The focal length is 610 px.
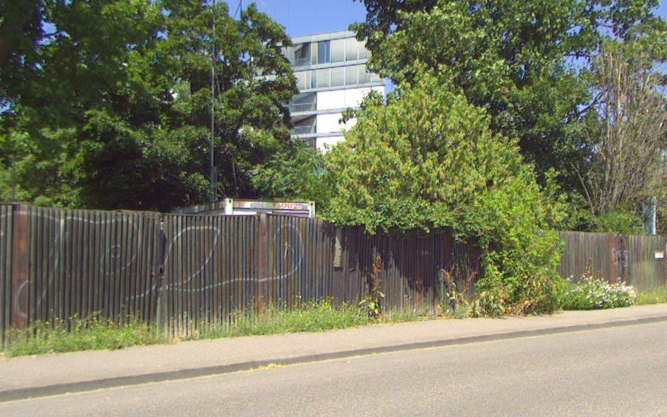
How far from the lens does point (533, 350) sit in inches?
357

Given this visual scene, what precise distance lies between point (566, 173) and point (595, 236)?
5.03m

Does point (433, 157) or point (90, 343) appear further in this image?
point (433, 157)

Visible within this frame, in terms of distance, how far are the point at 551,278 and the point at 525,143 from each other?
28.1ft

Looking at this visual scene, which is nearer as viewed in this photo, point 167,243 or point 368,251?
point 167,243

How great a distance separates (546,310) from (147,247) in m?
9.19

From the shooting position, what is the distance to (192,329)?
32.5 feet

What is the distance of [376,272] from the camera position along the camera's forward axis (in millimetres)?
12693

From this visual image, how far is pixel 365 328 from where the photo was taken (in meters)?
10.7

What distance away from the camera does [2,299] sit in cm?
859

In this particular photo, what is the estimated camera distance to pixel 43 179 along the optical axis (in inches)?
1786

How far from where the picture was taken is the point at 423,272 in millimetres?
13595

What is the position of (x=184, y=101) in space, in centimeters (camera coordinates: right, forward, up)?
(-688, 2837, 472)

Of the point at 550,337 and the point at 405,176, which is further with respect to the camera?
the point at 405,176

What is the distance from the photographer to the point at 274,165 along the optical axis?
32.7 metres

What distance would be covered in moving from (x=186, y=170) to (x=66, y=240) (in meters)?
22.5

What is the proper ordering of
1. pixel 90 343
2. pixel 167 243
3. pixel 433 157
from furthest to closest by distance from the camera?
pixel 433 157
pixel 167 243
pixel 90 343

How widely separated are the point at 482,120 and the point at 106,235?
15.3m

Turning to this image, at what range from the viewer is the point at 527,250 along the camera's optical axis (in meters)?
14.8

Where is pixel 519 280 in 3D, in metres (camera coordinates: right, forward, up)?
(4.34, 14.03, -1.63)

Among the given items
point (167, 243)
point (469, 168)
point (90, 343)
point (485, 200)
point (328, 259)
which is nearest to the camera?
point (90, 343)

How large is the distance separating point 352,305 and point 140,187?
70.7 feet

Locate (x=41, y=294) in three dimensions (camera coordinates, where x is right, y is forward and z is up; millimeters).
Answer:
(-4273, 8855, -1213)
